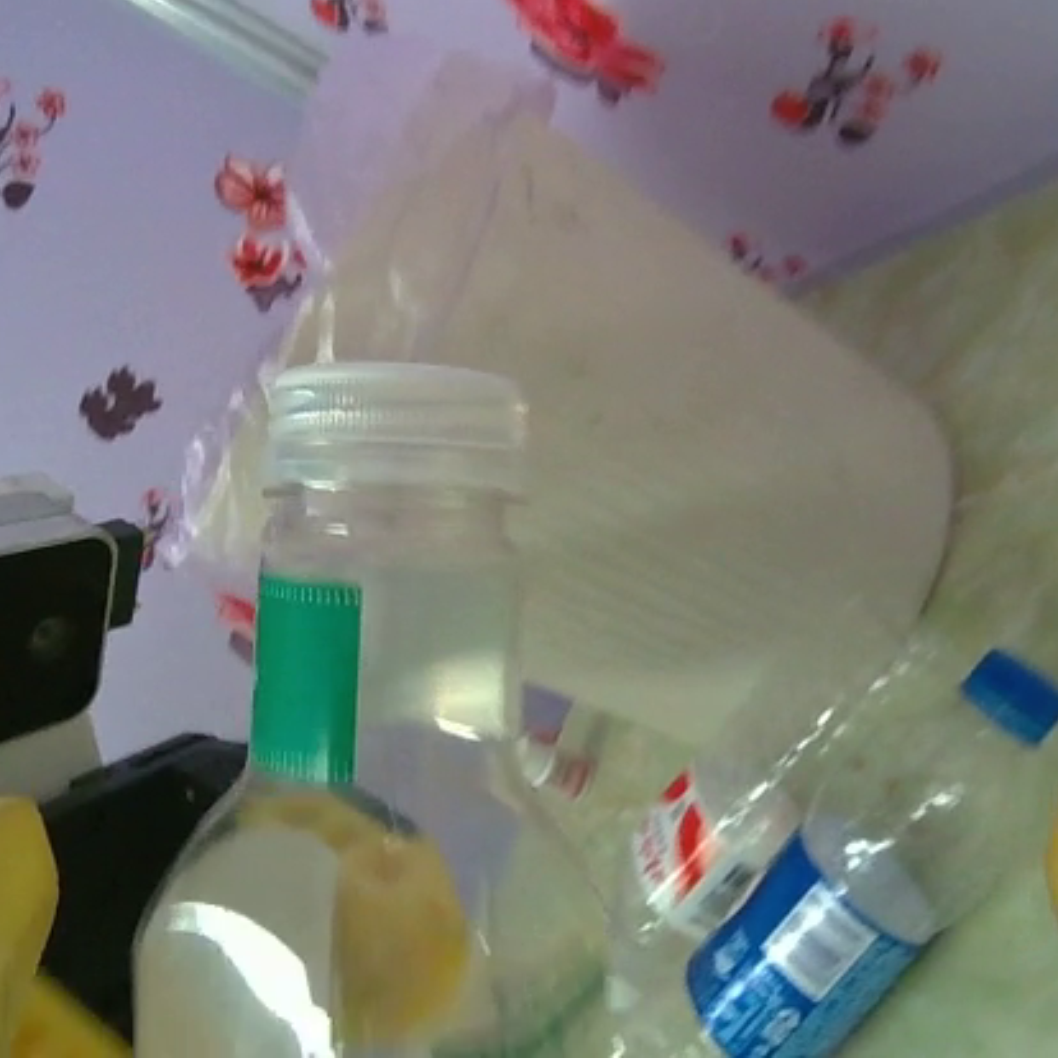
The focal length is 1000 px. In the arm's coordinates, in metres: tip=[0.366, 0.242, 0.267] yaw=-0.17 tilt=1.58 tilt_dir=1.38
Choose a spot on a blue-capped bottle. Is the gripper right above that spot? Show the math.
Blue-capped bottle: at (916, 826)
Going straight down, the gripper lands: right of the image
Offset right in the image ~ -0.090 m
Offset up in the image ~ 0.201 m
Image right, in the arm's axes = (cos(yaw), sin(yaw)) = (cos(-0.17), sin(-0.17)) = (0.986, -0.169)
Image up, in the arm's axes = (-sin(yaw), cos(yaw)) = (0.169, 0.986)
Move = offset right * image right + offset up * image up = -0.090 * (0.986, -0.169) + 0.201 * (0.169, 0.986) = (-0.055, 0.213) m
Goal = tip + move = (0.366, 0.242) + (-0.055, 0.213) = (0.311, 0.455) m
Length of the move = sqrt((-0.055)**2 + 0.213**2) = 0.220 m
Lined up (within 0.02 m)? 0.220 >= 0.02, so no
